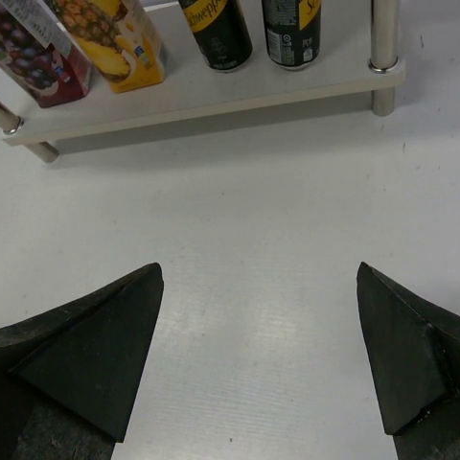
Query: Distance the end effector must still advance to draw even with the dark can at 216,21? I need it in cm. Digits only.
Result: 30.5
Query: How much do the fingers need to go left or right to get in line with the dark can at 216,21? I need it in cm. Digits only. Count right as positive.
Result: -5.1
